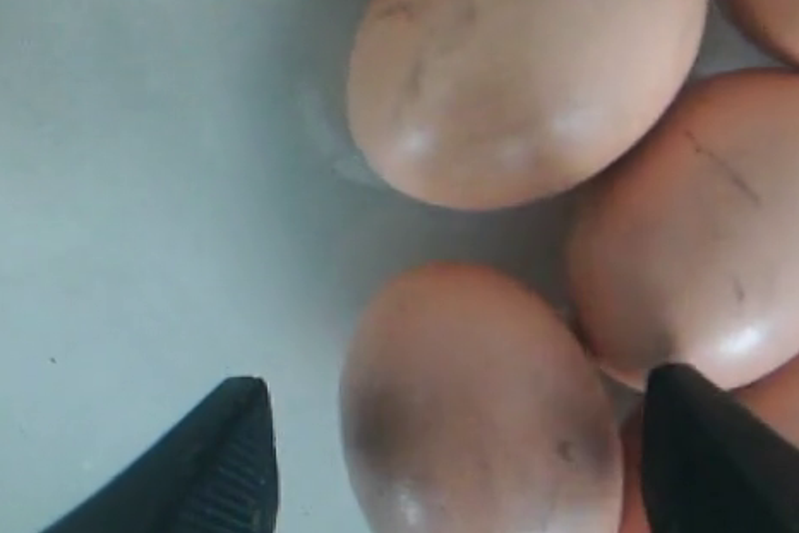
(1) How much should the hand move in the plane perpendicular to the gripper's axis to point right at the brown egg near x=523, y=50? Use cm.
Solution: 0.8 centimetres right / 5.4 centimetres up
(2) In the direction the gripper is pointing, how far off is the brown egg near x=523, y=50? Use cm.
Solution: 0.7 centimetres
